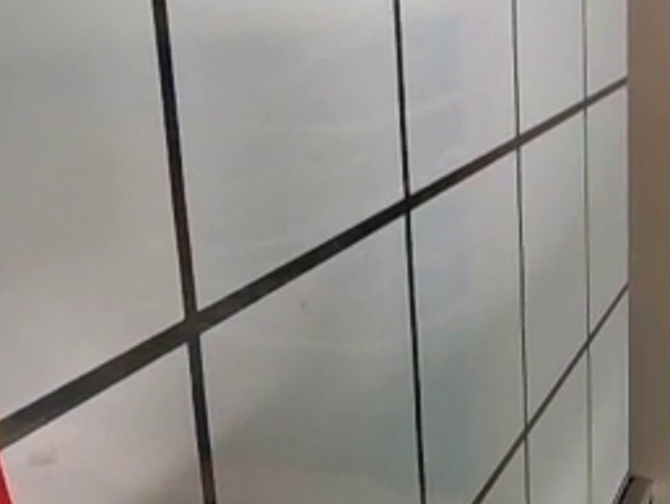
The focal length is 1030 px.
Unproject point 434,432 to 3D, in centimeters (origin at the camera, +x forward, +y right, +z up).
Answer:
(28.3, 2.6, -4.8)

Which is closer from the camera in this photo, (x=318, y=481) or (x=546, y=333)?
(x=318, y=481)

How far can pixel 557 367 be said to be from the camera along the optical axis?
0.409 metres

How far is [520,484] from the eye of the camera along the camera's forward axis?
367 mm

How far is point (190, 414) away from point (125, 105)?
53 mm

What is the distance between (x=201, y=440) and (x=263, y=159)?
5.2 centimetres

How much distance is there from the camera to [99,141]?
145 millimetres

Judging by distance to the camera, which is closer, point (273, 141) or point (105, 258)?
point (105, 258)

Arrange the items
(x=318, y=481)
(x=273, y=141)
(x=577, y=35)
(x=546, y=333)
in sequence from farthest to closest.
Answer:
1. (x=577, y=35)
2. (x=546, y=333)
3. (x=318, y=481)
4. (x=273, y=141)

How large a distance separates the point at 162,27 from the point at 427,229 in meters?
0.126

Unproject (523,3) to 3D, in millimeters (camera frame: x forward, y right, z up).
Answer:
(347, 59, 80)

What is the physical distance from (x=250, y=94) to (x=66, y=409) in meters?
0.071

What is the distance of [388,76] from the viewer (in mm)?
244

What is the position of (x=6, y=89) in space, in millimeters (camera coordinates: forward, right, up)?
(127, -42, 21)

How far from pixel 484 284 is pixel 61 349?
0.643 feet

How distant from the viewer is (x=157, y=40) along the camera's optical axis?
15.7 cm

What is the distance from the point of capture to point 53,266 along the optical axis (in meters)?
0.136

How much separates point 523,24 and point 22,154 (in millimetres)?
248

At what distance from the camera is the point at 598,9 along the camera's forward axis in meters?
0.450

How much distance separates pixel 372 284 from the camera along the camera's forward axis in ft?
0.785

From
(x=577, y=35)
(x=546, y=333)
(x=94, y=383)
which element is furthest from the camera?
(x=577, y=35)

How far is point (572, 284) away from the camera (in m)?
0.426

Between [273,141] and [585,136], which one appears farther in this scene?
[585,136]
